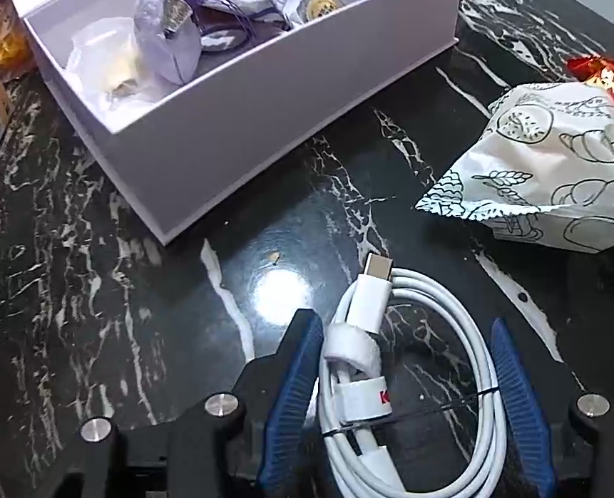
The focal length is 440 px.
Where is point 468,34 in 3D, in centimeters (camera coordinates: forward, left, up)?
(26.1, -10.7, 14.9)

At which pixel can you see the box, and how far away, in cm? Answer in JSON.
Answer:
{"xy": [291, 96], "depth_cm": 18.4}

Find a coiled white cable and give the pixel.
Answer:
(412, 410)

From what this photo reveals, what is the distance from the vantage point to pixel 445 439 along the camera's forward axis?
0.409 feet

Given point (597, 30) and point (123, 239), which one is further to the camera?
point (597, 30)

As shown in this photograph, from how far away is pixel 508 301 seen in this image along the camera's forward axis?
0.487 ft

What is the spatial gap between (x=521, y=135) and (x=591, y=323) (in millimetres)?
76

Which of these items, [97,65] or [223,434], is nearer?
[223,434]

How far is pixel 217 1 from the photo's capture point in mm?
215

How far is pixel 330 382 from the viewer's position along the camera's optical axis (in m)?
0.11

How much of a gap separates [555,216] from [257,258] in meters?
0.11

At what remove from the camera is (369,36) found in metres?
0.20

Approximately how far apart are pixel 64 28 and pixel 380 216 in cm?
28.0

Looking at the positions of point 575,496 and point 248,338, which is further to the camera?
point 248,338

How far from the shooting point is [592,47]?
0.817 feet

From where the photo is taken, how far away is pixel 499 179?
0.15m

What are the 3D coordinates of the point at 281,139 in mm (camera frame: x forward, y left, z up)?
(196, 13, 49)

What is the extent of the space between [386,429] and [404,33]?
195mm

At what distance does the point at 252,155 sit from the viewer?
0.625 ft
